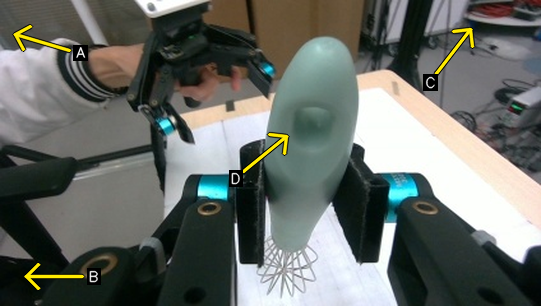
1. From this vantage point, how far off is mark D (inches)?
Mark D is at a depth of 3.0 inches.
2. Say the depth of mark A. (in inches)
Mark A appears at a camera distance of 68.8 inches.
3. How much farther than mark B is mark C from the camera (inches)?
The distance from the camera to mark C exceeds that to mark B by 74.9 inches.
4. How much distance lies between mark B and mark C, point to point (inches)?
As the crow flies, mark B to mark C is 126.2 inches.
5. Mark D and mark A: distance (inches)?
A straight line from mark D to mark A would be 96.2 inches long.
